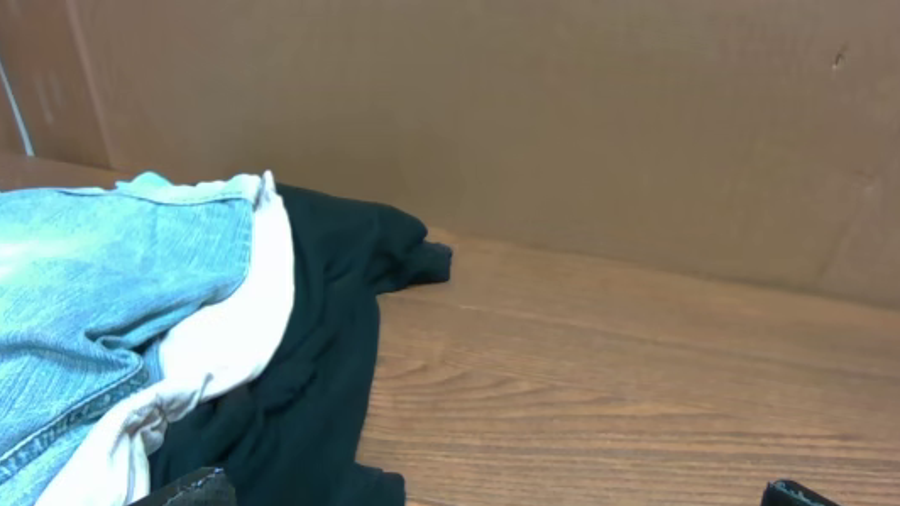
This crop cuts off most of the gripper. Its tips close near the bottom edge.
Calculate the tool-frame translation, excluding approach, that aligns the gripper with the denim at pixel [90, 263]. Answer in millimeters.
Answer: You'd move 260 millimeters to the left and 54 millimeters down.
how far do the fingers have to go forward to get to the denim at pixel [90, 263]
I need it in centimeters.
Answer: 24.9 centimeters along the approach axis.
